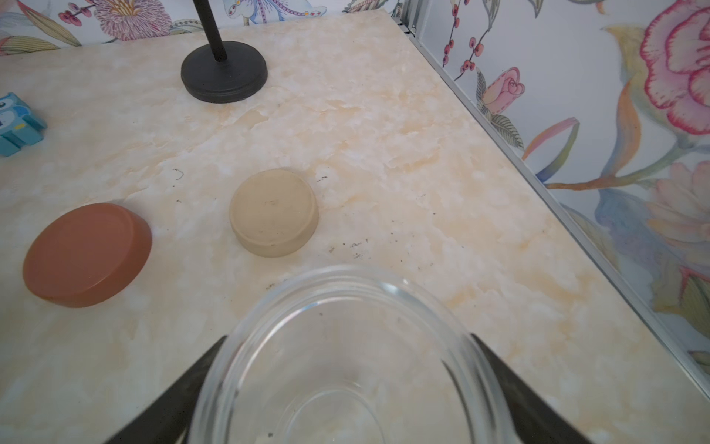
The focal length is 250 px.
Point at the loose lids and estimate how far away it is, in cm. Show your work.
Pixel: (273, 212)
Edges: (234, 232), (314, 194)
Size in pixels = sqrt((314 - 234)**2 + (232 - 194)**2) = 89 px
Actual size ~ 8.0 cm
Depth = focal length * actual size / size in pixels = 250 * 8.0 / 89 = 22.5 cm
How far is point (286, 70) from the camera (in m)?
0.369
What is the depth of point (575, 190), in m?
0.330
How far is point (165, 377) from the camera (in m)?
0.184
